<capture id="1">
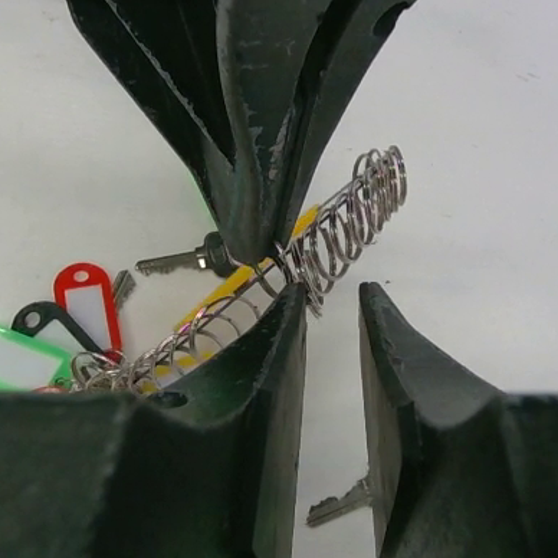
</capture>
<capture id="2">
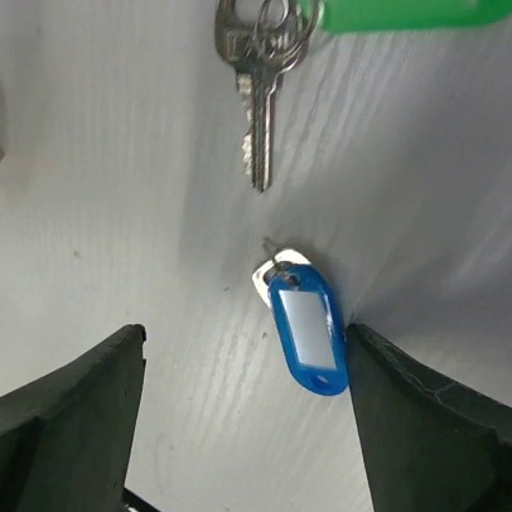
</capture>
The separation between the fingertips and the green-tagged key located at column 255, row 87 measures 70 mm.
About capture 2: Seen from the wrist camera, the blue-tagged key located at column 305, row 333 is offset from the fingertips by 19 mm right.
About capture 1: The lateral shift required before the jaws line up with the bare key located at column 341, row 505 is 2 mm right.
